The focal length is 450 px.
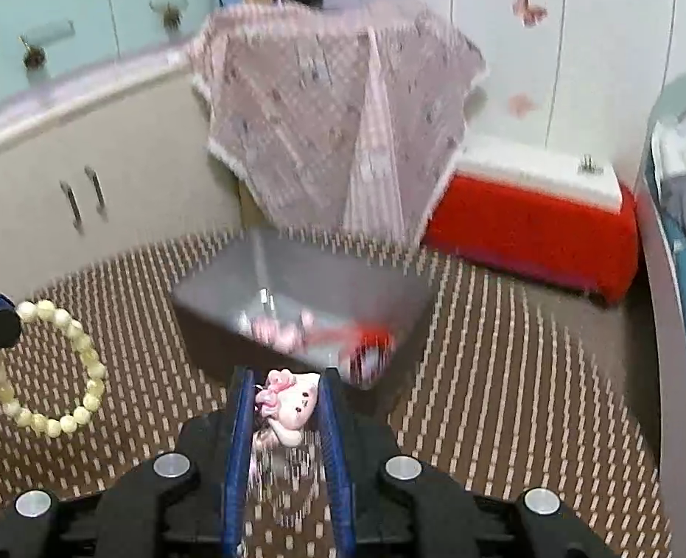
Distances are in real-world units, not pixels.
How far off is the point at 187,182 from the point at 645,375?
1422 mm

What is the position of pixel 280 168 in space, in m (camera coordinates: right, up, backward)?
(-0.156, 0.281, -1.125)

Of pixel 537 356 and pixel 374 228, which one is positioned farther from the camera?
pixel 374 228

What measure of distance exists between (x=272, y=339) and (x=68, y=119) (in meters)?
0.73

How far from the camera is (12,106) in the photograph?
2.256 feet

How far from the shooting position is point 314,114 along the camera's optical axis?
3.297 feet

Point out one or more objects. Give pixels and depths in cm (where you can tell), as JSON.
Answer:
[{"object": "silver chain", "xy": [285, 474]}, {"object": "pink cat charm", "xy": [289, 400], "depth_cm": 11.8}]

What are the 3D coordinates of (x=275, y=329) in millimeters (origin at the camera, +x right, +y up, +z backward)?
(-50, -38, -336)

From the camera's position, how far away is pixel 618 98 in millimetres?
1256

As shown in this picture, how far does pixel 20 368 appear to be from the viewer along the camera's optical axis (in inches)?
11.67

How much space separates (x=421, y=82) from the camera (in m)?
1.13

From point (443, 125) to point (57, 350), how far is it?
1211 mm

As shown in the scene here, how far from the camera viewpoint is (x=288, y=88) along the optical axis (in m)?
1.00

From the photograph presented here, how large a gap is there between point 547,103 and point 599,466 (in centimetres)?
147.3

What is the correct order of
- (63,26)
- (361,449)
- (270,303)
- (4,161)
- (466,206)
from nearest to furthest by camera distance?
(361,449) → (270,303) → (4,161) → (63,26) → (466,206)

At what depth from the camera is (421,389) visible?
296 millimetres

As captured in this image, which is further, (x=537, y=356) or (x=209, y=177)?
(x=209, y=177)

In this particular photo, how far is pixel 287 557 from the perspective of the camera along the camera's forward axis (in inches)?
8.04
